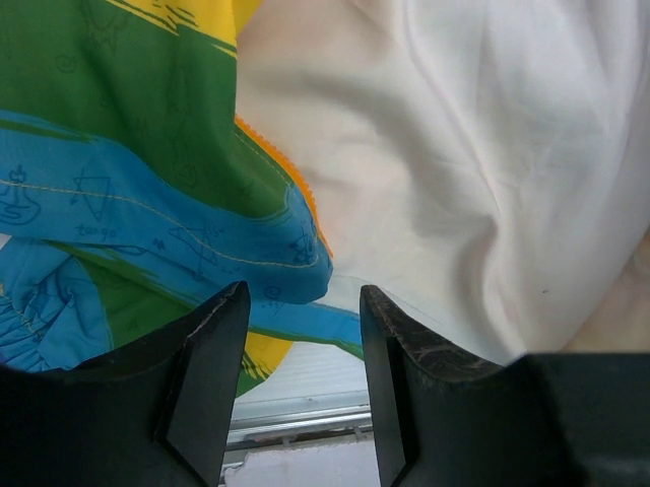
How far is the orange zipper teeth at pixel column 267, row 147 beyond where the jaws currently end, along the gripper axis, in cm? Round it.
About 5cm
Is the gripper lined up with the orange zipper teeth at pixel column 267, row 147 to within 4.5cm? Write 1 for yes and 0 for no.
1
